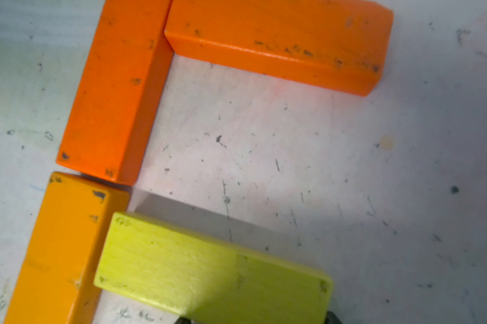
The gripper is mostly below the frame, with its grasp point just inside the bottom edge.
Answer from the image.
[request] As viewed from the wrist camera, by how much is the light-orange block at <130, 55> above or below the gripper's line?
[reply] 92 mm up
[request] As viewed from the wrist camera, by how much is the yellow block at <256, 296> above or below the gripper's line?
[reply] 17 mm up
[request] Forward distance along the tool axis, fingertips to the light-orange block at <130, 55>?
[reply] 48 mm
[request] Is the light-orange block at <130, 55> leftward or rightward of the gripper?
[reply] left
[request] How far to the side of the end effector does the yellow block at <256, 296> lie?
[reply] 2 mm right
